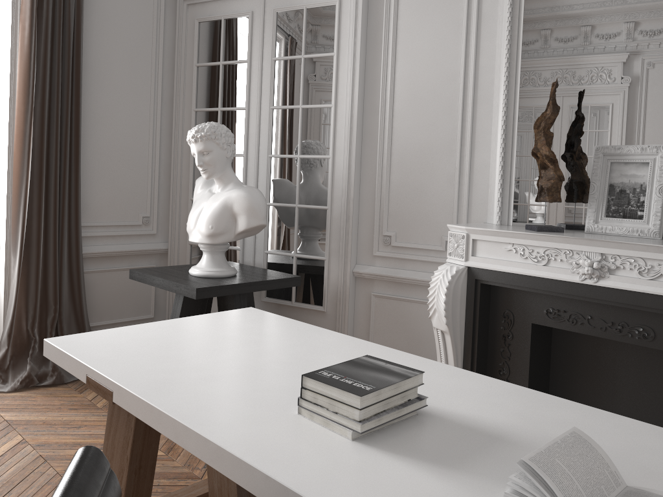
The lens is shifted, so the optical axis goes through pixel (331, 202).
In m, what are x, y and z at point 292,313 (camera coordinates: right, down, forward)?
(-0.27, 0.76, 3.88)

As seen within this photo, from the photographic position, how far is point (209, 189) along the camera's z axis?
3542mm

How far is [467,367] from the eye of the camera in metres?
2.90

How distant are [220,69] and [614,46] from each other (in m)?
2.58

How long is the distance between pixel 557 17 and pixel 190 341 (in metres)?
2.42

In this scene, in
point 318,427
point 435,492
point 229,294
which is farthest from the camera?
point 229,294

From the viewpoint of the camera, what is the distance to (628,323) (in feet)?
8.18

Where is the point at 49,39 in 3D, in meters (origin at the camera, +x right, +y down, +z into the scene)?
(-1.81, -1.04, 3.67)

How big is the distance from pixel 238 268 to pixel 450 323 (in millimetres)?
1495

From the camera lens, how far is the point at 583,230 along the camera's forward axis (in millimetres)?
2881

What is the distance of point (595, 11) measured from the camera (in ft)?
9.34

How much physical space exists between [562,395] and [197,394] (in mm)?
2145

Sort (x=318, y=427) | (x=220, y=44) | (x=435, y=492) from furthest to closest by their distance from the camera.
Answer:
(x=220, y=44) → (x=318, y=427) → (x=435, y=492)

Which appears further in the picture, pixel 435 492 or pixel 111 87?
pixel 111 87

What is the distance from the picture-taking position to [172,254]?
4.38m

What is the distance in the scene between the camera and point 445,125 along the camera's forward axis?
3.42m

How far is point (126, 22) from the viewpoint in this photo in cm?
415

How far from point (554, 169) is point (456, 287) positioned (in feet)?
2.45

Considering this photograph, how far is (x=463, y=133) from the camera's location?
3.37 m

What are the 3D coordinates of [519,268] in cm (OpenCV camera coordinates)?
(89, 32, 271)

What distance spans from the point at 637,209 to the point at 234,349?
1947 millimetres

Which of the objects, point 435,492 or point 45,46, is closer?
point 435,492

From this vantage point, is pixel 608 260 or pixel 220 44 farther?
pixel 220 44
